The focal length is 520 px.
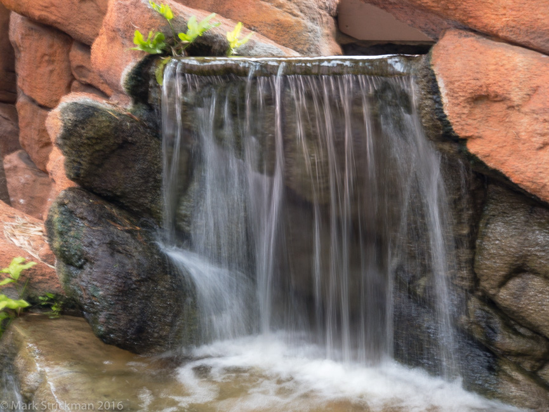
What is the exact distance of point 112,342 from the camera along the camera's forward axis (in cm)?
378

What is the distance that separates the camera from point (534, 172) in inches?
120

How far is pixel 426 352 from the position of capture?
3791 mm

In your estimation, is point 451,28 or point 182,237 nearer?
point 451,28

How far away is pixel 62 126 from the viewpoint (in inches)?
158

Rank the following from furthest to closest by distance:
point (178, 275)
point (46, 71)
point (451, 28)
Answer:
1. point (46, 71)
2. point (178, 275)
3. point (451, 28)

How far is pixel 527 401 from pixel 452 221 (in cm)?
126

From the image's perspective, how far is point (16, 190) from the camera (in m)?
8.96

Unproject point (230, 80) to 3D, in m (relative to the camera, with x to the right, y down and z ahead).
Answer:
(-0.35, -1.00, 4.09)

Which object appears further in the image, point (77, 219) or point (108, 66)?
point (108, 66)

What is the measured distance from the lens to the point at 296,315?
14.1ft

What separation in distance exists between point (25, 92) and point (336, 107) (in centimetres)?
661

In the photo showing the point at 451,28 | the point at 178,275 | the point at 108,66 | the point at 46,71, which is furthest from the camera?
the point at 46,71

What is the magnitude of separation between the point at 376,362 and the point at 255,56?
11.0 feet

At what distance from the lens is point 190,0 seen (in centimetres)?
713

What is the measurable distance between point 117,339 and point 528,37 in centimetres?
342

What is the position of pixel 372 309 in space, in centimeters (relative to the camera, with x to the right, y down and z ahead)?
(76, 80, 400)

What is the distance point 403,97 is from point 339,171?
0.70 m

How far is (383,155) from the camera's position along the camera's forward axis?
3732mm

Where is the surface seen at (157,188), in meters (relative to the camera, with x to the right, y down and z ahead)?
(-1.01, -0.15, 4.42)

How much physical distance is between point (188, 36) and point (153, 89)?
1.87ft

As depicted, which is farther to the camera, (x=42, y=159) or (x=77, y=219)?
(x=42, y=159)

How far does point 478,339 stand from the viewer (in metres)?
3.58
